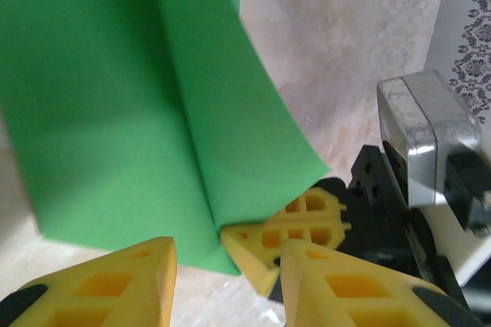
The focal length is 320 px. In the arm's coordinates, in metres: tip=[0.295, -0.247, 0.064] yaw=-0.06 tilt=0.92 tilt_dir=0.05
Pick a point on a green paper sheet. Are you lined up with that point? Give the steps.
Green paper sheet: at (142, 139)
Where the gripper would land if lowered straight down: (127, 198)
Error right in the picture ≈ 0.009 m
Error up in the picture ≈ 0.022 m
Picture right, in the arm's axes = (cos(yaw), sin(yaw)) = (cos(-0.06), sin(-0.06)) = (0.998, -0.060)
Picture up, in the arm's axes = (-sin(yaw), cos(yaw)) = (0.060, 0.998)
Move = error right · picture right + error up · picture up = 0.009 · (0.998, -0.060) + 0.022 · (0.060, 0.998) = (0.010, 0.021) m
New position = tip + move = (0.295, -0.247) + (0.010, 0.021) = (0.305, -0.226) m
Distance to move = √(0.010² + 0.021²) = 0.023 m
Lined up (within 0.02 m)? 0.023 ≥ 0.02, so no
